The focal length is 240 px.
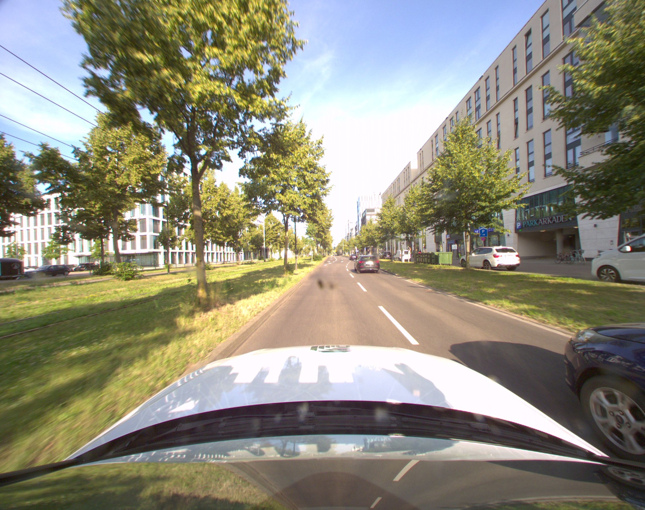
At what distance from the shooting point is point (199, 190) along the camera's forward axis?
6009 millimetres

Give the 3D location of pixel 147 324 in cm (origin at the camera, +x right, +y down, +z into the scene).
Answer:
(-372, 144, 501)

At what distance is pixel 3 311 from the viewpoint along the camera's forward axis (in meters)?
7.09

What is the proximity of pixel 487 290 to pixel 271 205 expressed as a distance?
11639 mm

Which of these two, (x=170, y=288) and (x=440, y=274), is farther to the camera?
(x=440, y=274)

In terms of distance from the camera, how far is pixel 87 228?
26.1 meters

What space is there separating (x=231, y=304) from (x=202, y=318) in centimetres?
122

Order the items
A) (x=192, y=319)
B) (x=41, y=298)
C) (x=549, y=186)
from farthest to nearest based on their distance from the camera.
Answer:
(x=549, y=186) > (x=41, y=298) > (x=192, y=319)

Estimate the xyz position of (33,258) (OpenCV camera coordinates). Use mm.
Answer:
(-72625, 1139, 59706)

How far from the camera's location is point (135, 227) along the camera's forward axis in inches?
1105

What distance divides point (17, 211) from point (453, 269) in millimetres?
31439

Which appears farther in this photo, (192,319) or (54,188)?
(54,188)

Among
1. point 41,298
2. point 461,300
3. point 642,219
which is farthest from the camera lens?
point 642,219

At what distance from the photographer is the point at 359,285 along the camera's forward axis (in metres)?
11.8

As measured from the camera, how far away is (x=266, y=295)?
7877 mm

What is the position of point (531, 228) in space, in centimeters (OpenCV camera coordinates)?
(2248, -271, 2657)

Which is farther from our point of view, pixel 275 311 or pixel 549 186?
pixel 549 186

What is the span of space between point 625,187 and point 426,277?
8573 millimetres

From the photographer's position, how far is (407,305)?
714 cm

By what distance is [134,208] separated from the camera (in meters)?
16.0

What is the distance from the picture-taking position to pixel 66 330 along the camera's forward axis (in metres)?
5.04

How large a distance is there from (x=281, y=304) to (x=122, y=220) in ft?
92.6

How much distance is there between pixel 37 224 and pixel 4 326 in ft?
272
